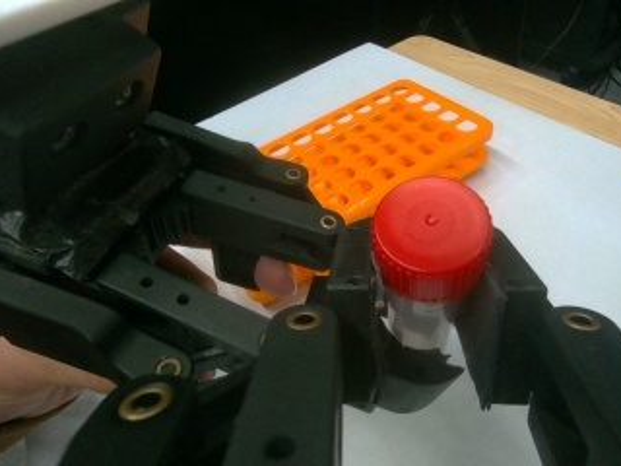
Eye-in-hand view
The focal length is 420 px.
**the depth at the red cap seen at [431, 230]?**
Close to 8.2 centimetres.

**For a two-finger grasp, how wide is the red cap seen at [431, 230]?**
About 2.2 centimetres across.

